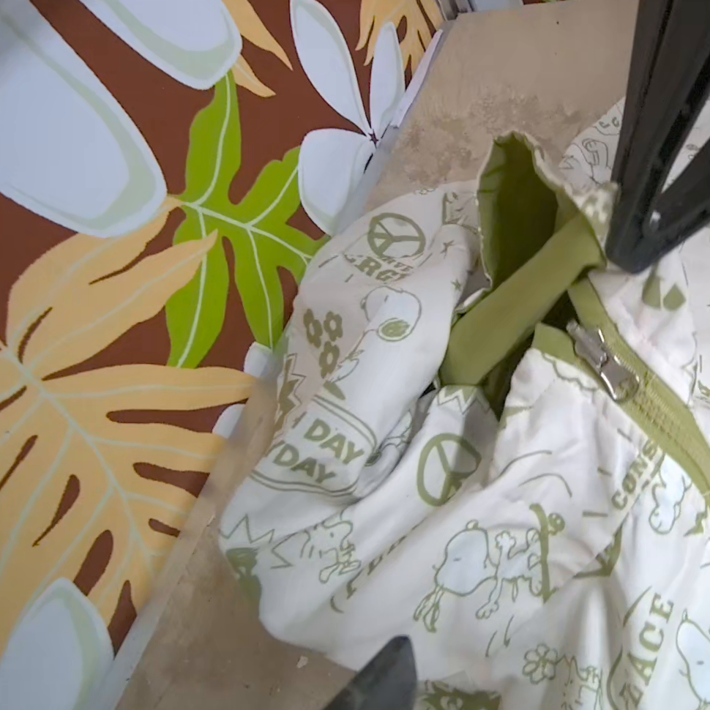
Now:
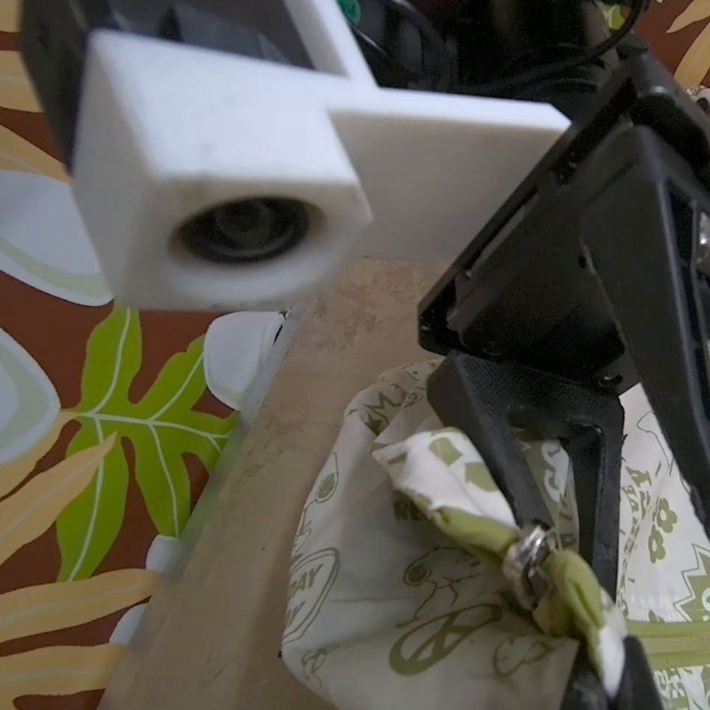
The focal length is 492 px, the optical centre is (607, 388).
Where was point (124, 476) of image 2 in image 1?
[225, 276]
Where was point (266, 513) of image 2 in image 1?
hidden
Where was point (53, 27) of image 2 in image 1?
moved
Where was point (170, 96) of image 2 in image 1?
out of view
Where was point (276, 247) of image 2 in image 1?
moved
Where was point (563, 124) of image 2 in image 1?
out of view
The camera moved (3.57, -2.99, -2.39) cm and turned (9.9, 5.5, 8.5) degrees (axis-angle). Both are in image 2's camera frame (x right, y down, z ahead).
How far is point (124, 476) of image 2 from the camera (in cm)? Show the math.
Match in image 1: (225, 276)
Lens distortion: small, but non-square pixels can throw off triangulation
Estimated depth ≈ 34.1 cm
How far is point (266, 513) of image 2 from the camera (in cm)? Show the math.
Match in image 1: hidden, so can't triangulate
Estimated depth ≈ 34.7 cm
